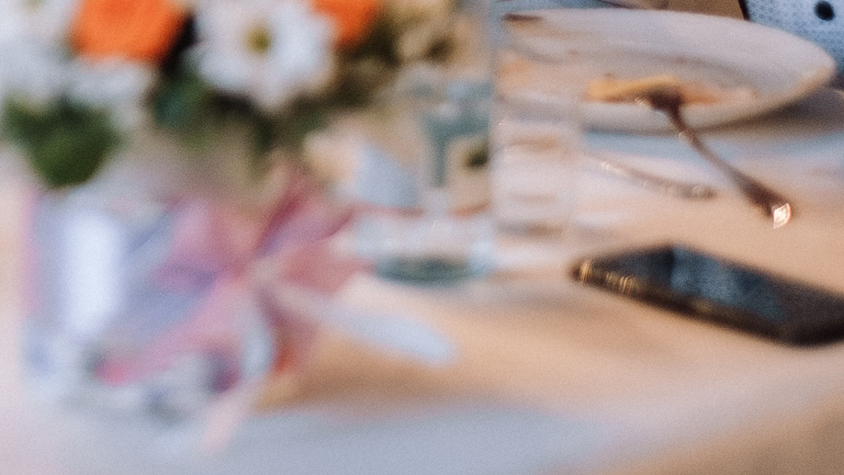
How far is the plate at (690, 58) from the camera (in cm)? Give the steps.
Edges: (500, 63), (831, 79)
Actual size ≈ 16.9 cm
Size in pixels = √((831 − 500)² + (79 − 63)²) = 331 px
Focal length ≈ 5480 px
Depth = focal length × actual size / size in pixels = 5480 × 16.9 / 331 = 279.8 cm
